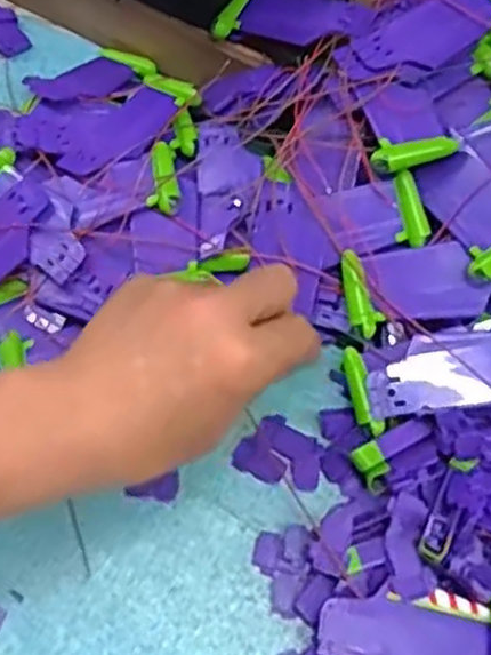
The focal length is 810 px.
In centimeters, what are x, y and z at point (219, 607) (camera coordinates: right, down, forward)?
(-1.3, 12.3, 39.9)

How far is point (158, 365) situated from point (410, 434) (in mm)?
144

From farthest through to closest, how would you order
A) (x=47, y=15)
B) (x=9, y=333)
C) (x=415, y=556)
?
(x=47, y=15) → (x=9, y=333) → (x=415, y=556)

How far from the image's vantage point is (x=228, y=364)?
33.1 cm

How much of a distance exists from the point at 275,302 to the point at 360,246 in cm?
8.1

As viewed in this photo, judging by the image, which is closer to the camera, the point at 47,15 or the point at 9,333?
the point at 9,333

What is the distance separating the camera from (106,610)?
0.396 m

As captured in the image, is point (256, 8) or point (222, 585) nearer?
point (222, 585)

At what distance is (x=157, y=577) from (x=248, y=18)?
11.77 inches

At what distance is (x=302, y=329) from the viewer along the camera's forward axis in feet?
1.205

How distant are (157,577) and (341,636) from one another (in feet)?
0.285

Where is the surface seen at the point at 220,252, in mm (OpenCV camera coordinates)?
(-13, -41, 430)

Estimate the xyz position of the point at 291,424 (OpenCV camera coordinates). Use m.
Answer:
(0.023, 0.046, 0.431)

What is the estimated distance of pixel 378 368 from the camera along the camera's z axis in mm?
415

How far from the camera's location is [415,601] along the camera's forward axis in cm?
38.5

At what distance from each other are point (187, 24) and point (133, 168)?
102 millimetres

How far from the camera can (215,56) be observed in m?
0.468

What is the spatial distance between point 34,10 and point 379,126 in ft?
0.932

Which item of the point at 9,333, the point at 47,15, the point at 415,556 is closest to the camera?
the point at 415,556

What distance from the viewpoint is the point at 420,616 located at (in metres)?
0.385

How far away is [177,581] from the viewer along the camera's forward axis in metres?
0.402

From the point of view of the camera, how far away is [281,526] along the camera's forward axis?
1.351 ft
